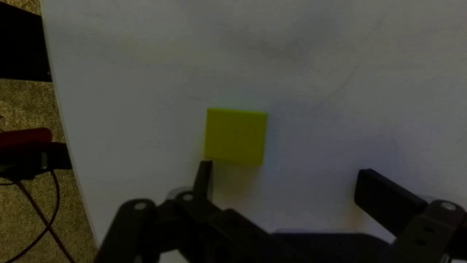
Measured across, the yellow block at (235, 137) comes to 0.033 m.
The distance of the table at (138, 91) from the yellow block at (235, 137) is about 0.066 m.
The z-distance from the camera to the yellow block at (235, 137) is 0.143 m.
